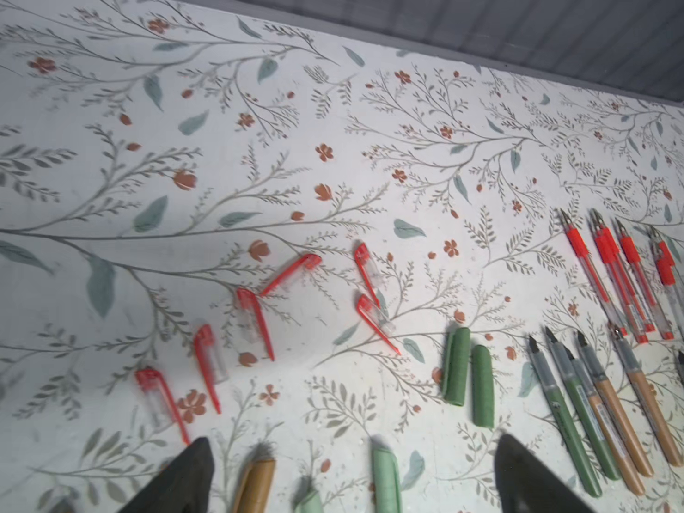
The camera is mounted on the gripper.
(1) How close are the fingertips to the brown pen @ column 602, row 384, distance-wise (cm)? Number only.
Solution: 29.9
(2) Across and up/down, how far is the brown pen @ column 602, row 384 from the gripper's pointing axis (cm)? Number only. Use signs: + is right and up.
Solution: (22.9, -12.3)
